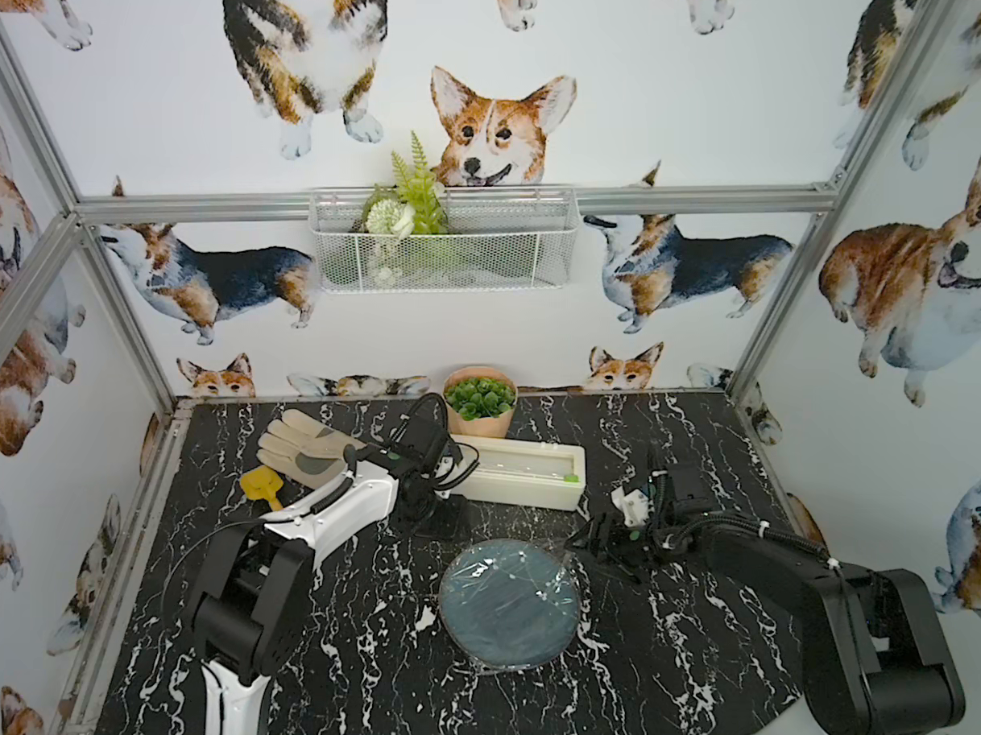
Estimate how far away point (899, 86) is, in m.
0.818
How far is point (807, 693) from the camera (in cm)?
51.4
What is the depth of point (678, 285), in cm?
109.7
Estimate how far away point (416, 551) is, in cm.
101.5
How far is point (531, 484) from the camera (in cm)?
101.8
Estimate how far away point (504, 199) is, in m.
0.924
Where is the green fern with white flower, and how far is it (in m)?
(410, 204), 0.834 m
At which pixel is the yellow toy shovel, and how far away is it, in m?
(261, 483), 1.089 m
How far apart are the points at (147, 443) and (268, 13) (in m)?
0.790
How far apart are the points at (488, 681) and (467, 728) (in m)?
0.073
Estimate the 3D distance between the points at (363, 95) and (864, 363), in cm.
85.8
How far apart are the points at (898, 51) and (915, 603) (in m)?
0.771
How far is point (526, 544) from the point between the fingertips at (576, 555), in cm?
8.4
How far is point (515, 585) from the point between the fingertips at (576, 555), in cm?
10.7
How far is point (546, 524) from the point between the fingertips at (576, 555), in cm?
11.8
